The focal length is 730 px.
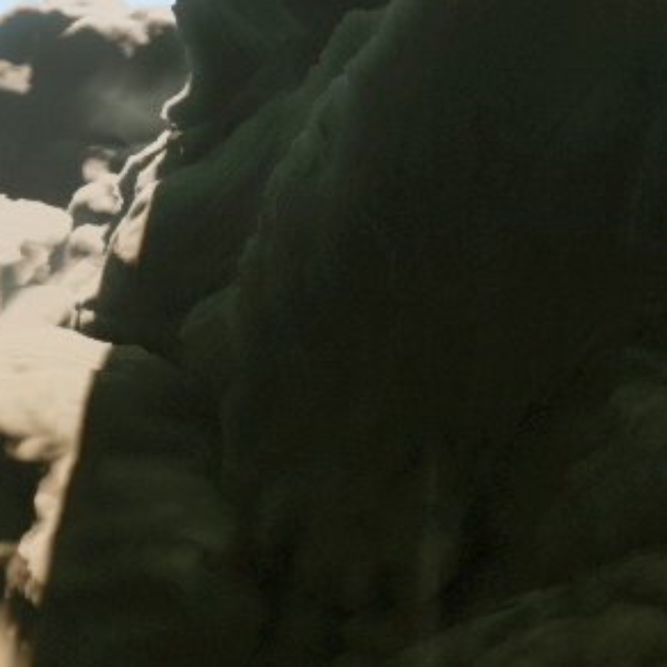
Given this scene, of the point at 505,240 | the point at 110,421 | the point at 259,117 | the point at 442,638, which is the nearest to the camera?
the point at 442,638

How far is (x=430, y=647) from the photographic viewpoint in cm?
1655

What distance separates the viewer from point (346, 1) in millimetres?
37793

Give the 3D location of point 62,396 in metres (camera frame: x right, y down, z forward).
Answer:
(-11.14, 2.41, 30.36)

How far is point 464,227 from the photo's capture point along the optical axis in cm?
2136

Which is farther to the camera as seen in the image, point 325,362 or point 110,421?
point 110,421

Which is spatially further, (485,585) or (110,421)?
(110,421)

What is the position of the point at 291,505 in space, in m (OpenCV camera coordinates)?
(-1.54, 5.58, 26.64)

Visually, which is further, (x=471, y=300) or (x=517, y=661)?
(x=471, y=300)

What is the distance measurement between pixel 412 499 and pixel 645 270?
9.75 meters

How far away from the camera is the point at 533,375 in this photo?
24044 millimetres

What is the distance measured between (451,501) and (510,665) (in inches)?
390

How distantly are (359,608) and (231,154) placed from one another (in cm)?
2799

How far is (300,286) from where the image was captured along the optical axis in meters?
24.8

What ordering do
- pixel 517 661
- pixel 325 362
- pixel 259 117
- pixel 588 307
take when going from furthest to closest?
pixel 259 117, pixel 325 362, pixel 588 307, pixel 517 661

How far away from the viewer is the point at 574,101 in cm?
2056

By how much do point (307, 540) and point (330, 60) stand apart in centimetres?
2030

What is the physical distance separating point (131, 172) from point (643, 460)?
49.5 meters

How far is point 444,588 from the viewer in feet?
75.4

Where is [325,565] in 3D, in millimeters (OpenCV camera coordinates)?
(-355, 6755, 24317)

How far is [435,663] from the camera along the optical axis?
1588cm

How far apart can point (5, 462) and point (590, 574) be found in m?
21.9

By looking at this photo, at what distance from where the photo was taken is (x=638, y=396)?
21.3 meters
